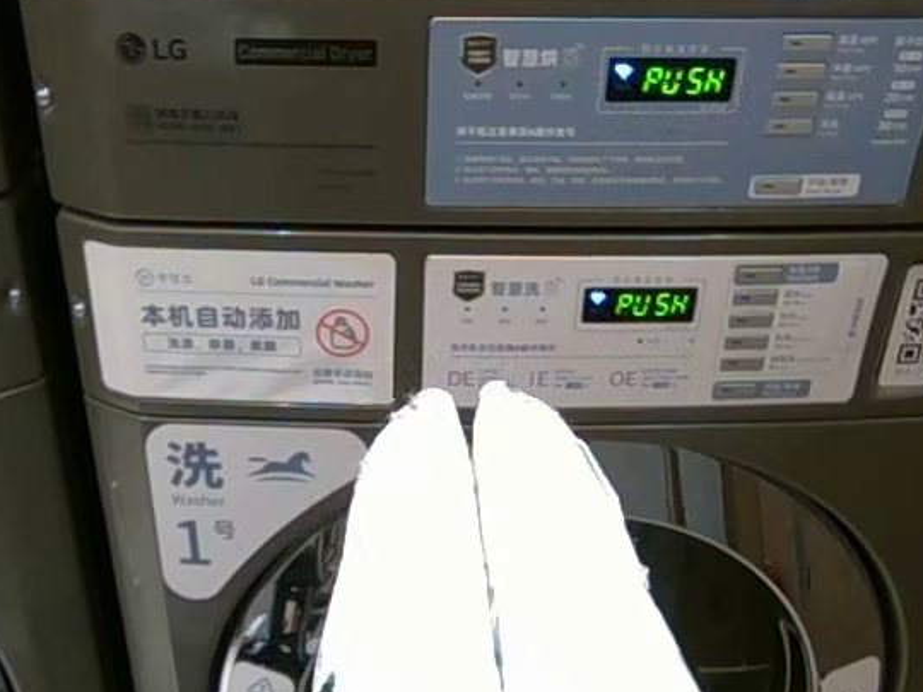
The overall length of the washer label at (604, 332) works out to 278 mm.
The depth at the washer label at (604, 332) is 688 mm.
